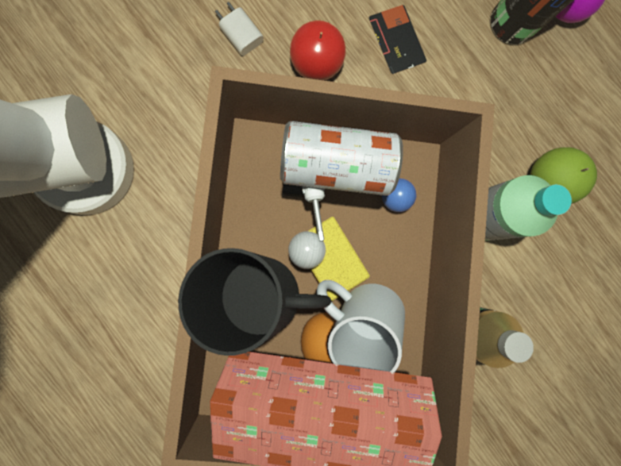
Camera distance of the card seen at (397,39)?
I'd say 56.9cm.
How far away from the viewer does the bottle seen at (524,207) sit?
Depth: 43.8cm.
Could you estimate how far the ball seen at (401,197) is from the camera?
Estimated at 51.0cm.
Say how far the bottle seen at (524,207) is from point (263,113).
About 31.5cm.
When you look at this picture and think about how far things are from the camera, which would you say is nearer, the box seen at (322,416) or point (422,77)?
The closer one is the box seen at (322,416).
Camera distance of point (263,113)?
51.3cm, roughly.
